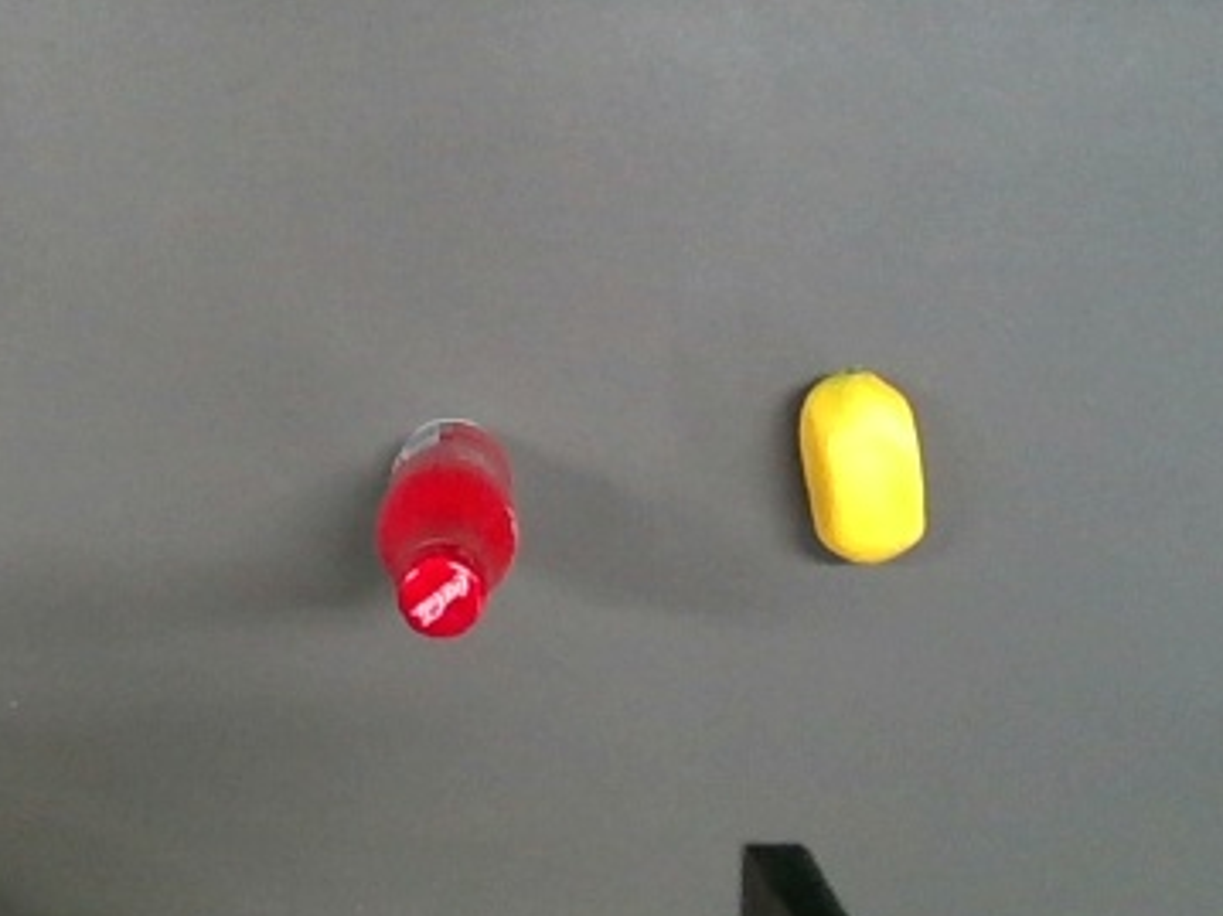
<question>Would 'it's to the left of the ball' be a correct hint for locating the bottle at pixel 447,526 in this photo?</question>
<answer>yes</answer>
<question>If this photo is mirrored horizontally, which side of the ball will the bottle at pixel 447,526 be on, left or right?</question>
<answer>right</answer>
